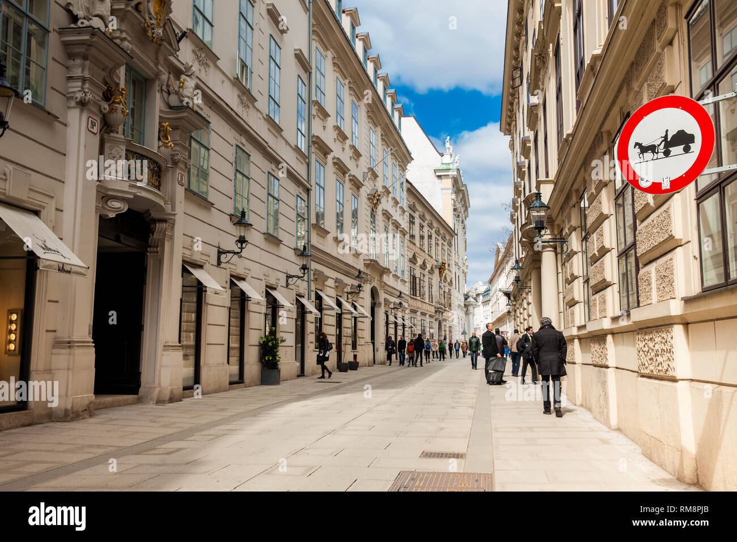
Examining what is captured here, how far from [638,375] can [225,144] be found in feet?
40.0

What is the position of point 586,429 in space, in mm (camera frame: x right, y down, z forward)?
(3231, 2349, 9281)

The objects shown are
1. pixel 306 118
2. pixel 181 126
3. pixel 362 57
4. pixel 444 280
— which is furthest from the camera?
pixel 444 280

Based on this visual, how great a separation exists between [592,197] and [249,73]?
455 inches

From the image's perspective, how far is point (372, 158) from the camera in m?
34.8

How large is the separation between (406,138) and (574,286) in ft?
167

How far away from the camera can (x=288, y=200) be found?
2131 cm

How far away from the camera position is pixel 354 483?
5867 millimetres

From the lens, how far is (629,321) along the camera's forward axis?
780cm

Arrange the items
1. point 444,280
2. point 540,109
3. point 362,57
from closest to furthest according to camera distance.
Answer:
point 540,109 < point 362,57 < point 444,280

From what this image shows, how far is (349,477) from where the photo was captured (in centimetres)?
612

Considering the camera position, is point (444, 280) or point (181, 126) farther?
point (444, 280)

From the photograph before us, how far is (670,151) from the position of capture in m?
3.79

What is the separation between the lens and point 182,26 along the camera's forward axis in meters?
14.0

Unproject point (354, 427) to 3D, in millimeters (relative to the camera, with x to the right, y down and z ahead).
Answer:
(-225, 2434, 9758)

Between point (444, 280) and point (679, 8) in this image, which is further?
point (444, 280)

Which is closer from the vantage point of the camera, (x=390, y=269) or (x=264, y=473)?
(x=264, y=473)

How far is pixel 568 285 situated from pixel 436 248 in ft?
144

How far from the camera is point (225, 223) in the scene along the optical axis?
16203 mm

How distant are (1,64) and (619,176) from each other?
7.57m

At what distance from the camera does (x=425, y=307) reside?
5188 centimetres

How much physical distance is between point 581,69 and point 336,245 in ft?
55.9

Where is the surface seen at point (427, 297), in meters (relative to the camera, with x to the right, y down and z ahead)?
(4.97, 2.23, 53.00)
